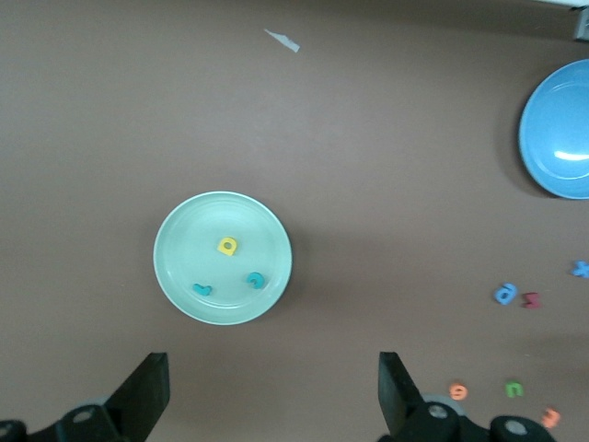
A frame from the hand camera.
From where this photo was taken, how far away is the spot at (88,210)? ~51.8 centimeters
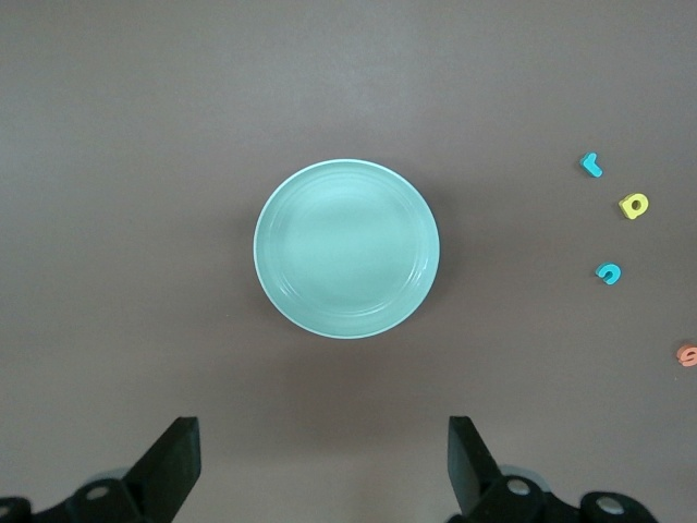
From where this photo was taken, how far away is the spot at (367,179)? ~43.9 centimeters
